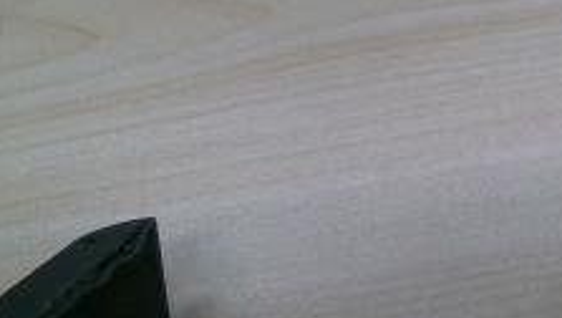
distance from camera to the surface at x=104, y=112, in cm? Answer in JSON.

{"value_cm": 13.2}

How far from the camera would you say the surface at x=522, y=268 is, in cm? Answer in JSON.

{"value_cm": 9.6}

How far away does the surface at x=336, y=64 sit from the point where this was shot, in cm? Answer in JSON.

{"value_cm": 13.0}

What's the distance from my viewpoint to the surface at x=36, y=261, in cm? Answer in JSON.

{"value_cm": 11.3}

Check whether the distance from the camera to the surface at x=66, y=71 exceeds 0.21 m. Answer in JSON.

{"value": false}

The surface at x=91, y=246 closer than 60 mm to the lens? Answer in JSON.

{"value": false}

